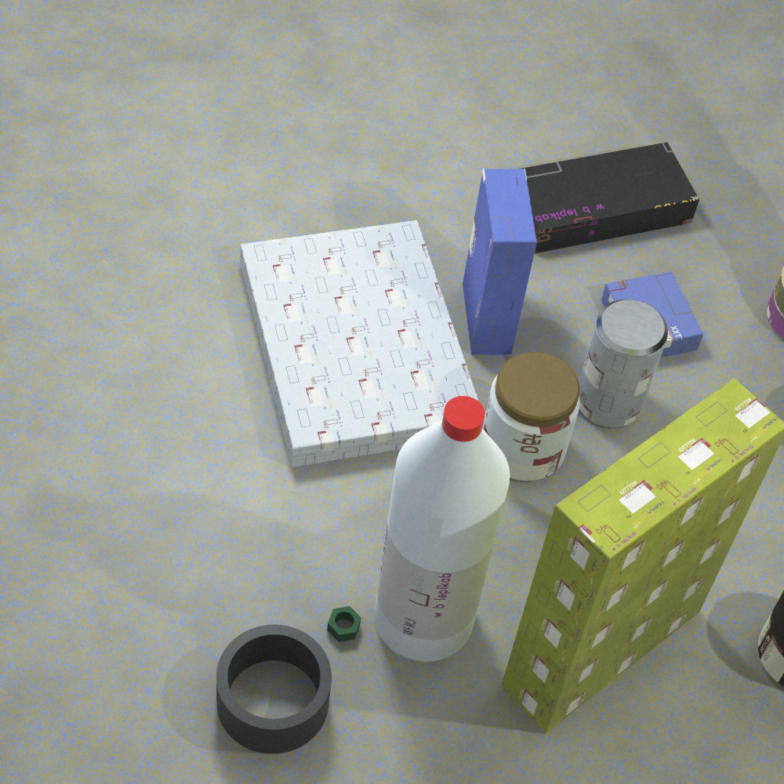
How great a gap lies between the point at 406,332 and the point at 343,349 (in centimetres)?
6.5

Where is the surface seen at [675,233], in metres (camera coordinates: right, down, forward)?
(0.299, -0.167, 1.741)

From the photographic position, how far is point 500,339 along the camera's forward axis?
160.7 cm

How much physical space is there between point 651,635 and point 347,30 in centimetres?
82.8

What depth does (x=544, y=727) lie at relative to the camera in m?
1.389

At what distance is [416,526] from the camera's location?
126.0 cm

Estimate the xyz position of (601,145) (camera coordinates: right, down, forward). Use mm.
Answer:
(230, -270, 1809)

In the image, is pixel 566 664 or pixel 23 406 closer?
pixel 566 664

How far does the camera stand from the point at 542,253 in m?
1.710

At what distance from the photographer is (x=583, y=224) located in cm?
169.4

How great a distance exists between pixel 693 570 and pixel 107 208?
0.725m

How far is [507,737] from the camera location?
139.0 centimetres

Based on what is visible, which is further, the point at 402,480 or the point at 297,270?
the point at 297,270

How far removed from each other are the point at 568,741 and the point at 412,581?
0.206m

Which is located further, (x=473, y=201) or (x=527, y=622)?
(x=473, y=201)

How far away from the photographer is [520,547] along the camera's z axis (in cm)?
150.0

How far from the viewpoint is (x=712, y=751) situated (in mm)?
1397
